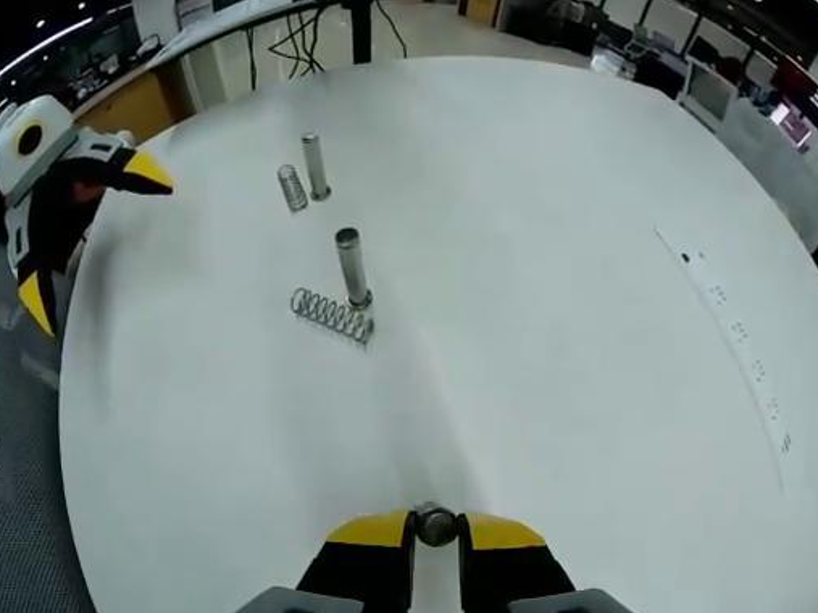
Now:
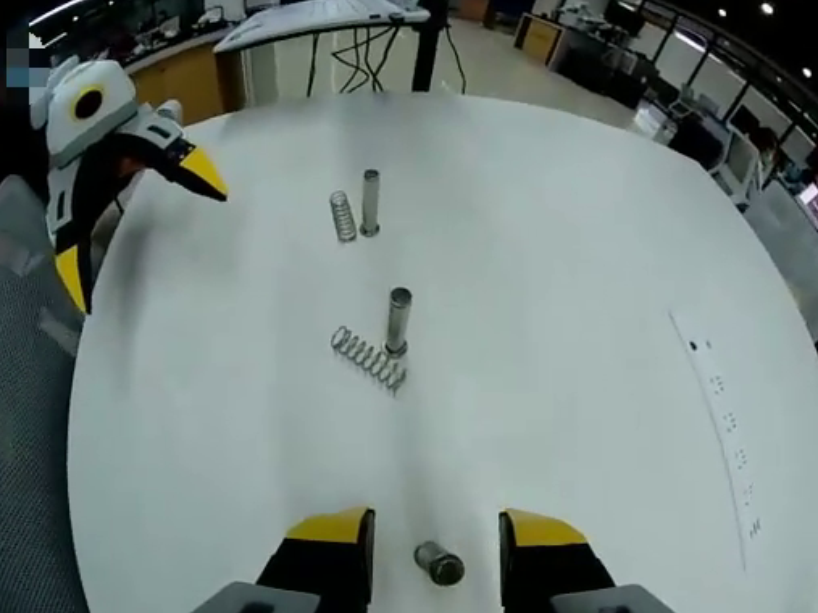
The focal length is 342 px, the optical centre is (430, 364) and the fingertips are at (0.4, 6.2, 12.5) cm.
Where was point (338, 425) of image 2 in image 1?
[311, 390]
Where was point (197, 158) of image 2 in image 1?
[140, 161]
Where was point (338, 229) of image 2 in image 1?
[288, 201]
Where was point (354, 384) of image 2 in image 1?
[323, 344]
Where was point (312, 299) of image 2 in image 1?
[270, 271]
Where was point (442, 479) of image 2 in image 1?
[430, 430]
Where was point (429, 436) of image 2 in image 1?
[409, 384]
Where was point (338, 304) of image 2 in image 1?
[297, 270]
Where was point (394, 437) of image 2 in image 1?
[371, 392]
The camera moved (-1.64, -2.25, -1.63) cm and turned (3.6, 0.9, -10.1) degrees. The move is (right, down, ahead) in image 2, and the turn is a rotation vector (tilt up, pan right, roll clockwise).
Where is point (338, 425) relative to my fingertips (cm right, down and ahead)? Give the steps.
Match in image 1: (311, 390)
Lens distortion: small
With the camera's turn undone = (311, 390) rotated by (-3.6, -0.9, 10.1) degrees = (300, 390)
Parallax in x = 300 - 338 = -38 px
Pixels from centre = 300 - 430 = -130 px
Depth = (focal length · move right - pixels from centre · move ahead) / parallax = (342 · (-1.64) - (-130) · (-1.63)) / (-38) = (-560.88 - 211.9) / (-38) = -772.78 / (-38) = 20.3 cm
Right of the camera ≈ -5.7 cm
Down from the camera ≈ 3.8 cm
From the fingertips = (right, down, depth) - fingertips = (-5.7, 3.8, 20.3) - (0.4, 6.2, 12.5) = (-6.1, -2.4, 7.8) cm
Between the fingers? no
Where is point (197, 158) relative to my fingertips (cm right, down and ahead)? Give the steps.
Match in image 1: (140, 161)
Lens distortion: too large to triangulate
Depth by eye ≈ 16.2 cm
Right of the camera ≈ -16.0 cm
Down from the camera ≈ -14.2 cm
From the fingertips = (right, down, depth) - fingertips = (-16.0, -14.2, 16.2) - (0.4, 6.2, 12.5) = (-16.4, -20.4, 3.7) cm
Between the fingers? no
